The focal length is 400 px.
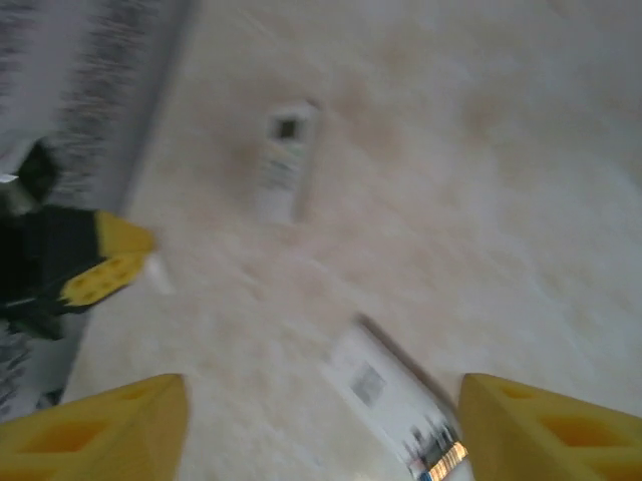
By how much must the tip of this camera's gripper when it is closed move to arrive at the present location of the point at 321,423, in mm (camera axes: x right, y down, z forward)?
(0, 119, 246)

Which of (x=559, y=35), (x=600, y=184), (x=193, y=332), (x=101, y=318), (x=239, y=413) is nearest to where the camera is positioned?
(x=600, y=184)

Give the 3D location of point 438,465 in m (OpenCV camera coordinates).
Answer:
(0.081, 0.153, 0.271)

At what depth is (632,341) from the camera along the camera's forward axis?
23.6cm

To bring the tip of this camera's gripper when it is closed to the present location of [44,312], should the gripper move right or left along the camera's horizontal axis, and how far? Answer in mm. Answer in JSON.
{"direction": "left", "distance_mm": 171}

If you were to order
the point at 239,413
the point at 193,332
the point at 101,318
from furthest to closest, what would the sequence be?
the point at 101,318 > the point at 193,332 > the point at 239,413

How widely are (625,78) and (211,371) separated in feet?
1.453

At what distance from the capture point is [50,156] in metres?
0.296

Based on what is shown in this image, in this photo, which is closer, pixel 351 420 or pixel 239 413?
pixel 351 420

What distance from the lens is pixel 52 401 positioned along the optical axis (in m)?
0.623

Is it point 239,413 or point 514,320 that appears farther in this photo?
point 239,413

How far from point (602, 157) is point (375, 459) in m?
0.275

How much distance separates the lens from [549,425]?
0.227 ft

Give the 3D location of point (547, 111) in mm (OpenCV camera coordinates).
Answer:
(169, -99, 292)

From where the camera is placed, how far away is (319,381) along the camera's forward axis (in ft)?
1.147

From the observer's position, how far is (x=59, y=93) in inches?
21.86

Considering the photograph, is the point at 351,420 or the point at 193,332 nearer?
the point at 351,420

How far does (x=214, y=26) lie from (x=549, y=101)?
1.589 ft

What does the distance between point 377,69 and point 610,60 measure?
192 millimetres

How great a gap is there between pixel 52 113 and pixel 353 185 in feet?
1.536

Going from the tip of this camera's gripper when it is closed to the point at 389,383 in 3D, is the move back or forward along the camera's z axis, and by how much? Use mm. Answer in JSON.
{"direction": "forward", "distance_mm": 203}

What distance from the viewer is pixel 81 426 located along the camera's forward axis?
7.0 cm

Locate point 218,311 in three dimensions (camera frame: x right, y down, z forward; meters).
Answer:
(-0.115, 0.074, 0.440)

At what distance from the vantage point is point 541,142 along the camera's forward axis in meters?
0.289

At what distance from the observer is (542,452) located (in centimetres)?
6.0

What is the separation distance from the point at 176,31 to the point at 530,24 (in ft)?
1.878

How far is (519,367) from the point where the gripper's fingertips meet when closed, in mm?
224
